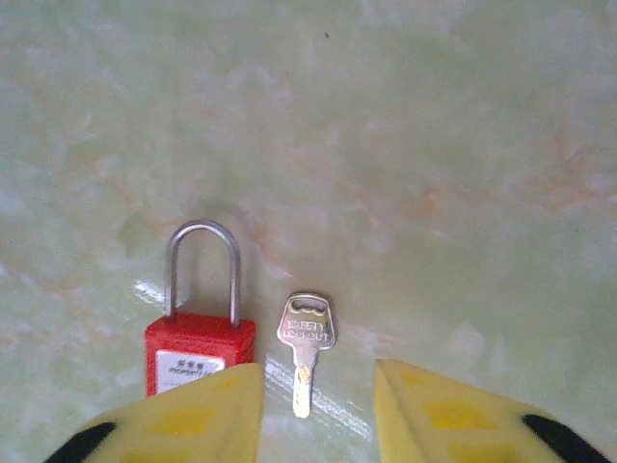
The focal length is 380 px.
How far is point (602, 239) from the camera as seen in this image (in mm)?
133

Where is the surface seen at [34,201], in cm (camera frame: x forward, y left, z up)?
(16.5, 12.3, 1.4)

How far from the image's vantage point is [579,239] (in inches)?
5.28

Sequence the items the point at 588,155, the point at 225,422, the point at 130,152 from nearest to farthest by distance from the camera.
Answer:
the point at 225,422 < the point at 588,155 < the point at 130,152

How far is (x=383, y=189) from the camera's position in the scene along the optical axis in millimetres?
142

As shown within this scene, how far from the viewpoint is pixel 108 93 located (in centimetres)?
15.4

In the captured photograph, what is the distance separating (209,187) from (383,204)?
69 mm

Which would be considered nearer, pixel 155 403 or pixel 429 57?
pixel 155 403

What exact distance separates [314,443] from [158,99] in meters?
0.16

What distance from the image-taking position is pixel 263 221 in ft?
0.49

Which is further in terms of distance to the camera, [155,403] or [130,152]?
[130,152]

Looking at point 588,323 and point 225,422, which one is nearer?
point 225,422

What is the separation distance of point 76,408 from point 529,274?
0.674 feet

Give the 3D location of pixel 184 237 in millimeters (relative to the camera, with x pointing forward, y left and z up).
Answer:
(156, 53, -2)

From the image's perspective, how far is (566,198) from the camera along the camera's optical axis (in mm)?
133

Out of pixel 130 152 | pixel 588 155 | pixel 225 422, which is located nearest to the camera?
pixel 225 422

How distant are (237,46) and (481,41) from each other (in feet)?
0.29

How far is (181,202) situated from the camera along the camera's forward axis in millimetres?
155

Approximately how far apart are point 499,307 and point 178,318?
0.13 metres

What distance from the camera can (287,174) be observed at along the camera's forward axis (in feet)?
0.48

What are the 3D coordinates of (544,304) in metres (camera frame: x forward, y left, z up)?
(0.139, -0.087, -0.027)

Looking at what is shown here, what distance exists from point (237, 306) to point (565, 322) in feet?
0.41

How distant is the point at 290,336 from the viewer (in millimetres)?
153
